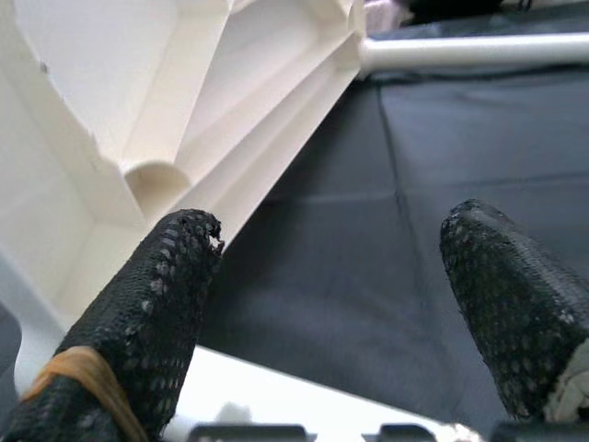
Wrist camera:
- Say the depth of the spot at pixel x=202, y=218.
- 9.4 centimeters
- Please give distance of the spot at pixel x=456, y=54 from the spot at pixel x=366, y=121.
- 17.4 centimeters
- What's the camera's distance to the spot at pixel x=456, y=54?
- 48.0 centimeters
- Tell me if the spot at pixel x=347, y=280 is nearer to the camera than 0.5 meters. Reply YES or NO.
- YES
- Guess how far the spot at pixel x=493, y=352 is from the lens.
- 7.4 centimeters
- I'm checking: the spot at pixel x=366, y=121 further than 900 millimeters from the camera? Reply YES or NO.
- NO
